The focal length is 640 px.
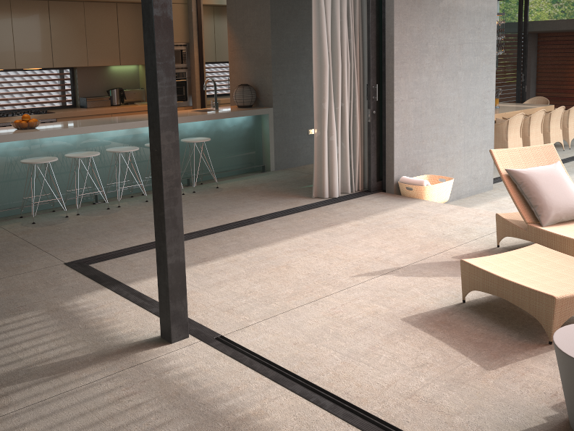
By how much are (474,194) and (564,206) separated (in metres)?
3.61

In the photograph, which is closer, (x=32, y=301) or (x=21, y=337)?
(x=21, y=337)

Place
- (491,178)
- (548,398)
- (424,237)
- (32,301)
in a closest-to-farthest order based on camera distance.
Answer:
(548,398)
(32,301)
(424,237)
(491,178)

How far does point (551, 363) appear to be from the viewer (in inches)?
139

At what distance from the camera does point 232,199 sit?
742 centimetres

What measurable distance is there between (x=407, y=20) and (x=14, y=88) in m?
5.75

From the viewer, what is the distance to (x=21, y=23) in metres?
8.58

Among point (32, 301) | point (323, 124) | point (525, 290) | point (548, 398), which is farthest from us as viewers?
point (323, 124)

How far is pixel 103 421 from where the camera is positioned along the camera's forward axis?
3.07 meters

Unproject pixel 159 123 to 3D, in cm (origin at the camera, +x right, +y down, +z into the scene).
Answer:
(-71, -51, 351)

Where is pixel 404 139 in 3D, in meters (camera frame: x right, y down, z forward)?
(1.40, -0.90, 7.53)

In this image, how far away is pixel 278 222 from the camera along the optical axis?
6456mm

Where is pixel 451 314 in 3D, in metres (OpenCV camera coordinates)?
(1.05, 0.63, 4.18)

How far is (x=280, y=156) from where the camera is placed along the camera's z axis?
30.0 ft

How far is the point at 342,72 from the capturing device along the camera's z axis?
7.17m

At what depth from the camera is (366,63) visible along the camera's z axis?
24.2 ft

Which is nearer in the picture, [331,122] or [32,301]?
[32,301]

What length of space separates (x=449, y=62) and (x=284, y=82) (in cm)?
233

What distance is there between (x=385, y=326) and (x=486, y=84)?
552 cm

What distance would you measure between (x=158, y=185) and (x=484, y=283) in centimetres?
214

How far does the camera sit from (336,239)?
5.85m

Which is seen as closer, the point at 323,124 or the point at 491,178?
the point at 323,124

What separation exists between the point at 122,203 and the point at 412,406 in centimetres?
497
